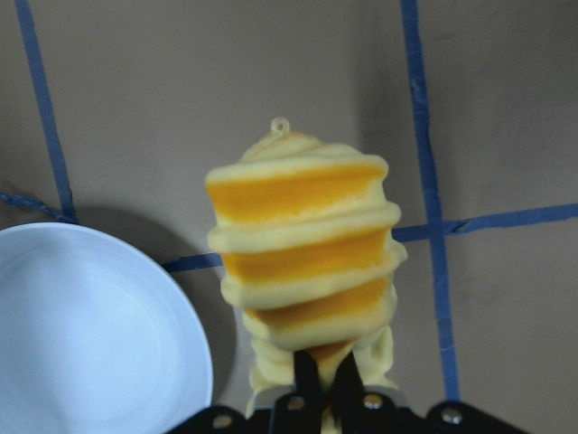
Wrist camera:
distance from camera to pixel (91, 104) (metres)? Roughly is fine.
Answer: About 0.28 metres
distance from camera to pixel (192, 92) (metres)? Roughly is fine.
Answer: About 0.27 metres
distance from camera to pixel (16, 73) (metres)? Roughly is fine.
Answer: About 0.28 metres
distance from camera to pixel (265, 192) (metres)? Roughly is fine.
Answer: About 0.12 metres
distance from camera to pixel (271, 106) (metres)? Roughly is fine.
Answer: About 0.27 metres
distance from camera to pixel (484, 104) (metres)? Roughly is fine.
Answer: About 0.26 metres
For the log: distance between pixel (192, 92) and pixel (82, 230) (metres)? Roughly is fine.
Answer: About 0.11 metres
